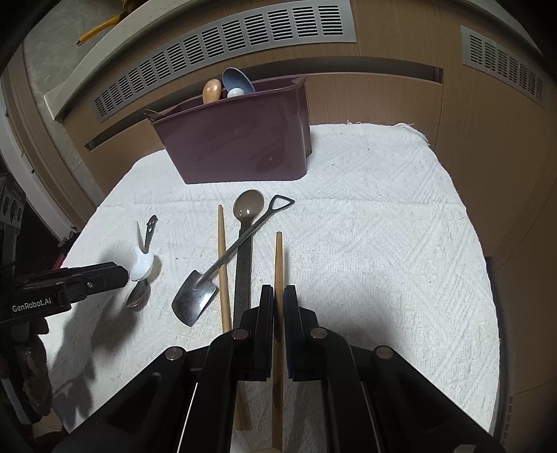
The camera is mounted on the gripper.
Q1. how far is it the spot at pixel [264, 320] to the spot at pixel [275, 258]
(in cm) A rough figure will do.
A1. 8 cm

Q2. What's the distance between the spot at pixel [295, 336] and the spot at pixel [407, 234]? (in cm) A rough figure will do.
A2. 14 cm

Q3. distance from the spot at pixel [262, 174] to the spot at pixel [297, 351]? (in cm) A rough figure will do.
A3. 20 cm

